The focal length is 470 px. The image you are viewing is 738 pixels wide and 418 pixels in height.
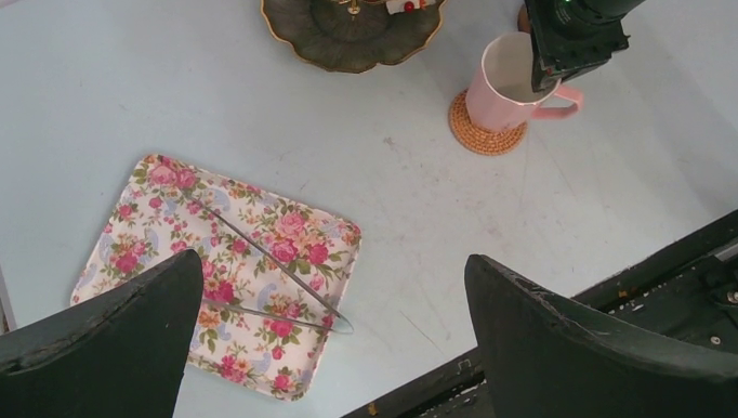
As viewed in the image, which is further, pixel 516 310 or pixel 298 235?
pixel 298 235

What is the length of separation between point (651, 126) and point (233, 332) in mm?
577

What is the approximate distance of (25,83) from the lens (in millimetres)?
598

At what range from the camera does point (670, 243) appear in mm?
572

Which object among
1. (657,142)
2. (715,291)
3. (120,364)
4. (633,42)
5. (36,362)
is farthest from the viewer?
(633,42)

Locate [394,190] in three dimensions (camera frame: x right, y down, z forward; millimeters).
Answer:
(30, -23, 578)

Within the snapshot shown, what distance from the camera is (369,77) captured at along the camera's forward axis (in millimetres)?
618

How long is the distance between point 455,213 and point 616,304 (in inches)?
8.27

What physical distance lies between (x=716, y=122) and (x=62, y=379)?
0.75 meters

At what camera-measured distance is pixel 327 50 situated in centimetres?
60.8

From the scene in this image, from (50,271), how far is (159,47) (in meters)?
0.33

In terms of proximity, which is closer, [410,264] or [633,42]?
[410,264]

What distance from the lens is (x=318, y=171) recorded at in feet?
1.90

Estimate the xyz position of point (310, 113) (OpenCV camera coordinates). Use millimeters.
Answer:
(-78, -124, 601)

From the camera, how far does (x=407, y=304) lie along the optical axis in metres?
0.54

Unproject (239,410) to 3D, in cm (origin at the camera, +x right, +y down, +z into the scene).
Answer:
(-14.3, 22.2, 50.1)

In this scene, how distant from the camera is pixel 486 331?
0.425 feet

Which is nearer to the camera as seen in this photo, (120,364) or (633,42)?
(120,364)

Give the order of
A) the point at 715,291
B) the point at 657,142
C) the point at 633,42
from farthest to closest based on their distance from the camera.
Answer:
the point at 633,42 → the point at 657,142 → the point at 715,291

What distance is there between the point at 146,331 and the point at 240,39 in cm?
59.8

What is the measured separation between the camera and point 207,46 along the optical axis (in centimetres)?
62.2

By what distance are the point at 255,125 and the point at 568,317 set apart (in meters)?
0.55

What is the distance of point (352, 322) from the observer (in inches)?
20.96
